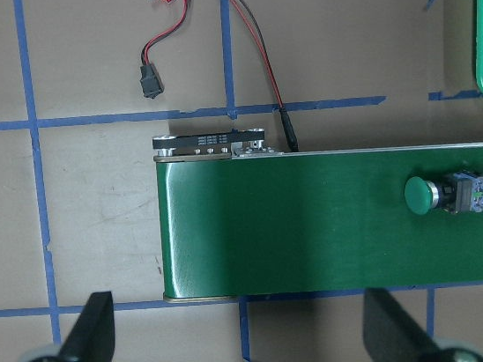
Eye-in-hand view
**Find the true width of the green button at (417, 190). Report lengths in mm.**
27 mm.

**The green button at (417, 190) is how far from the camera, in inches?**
16.5 in.

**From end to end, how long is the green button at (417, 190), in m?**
0.039 m.

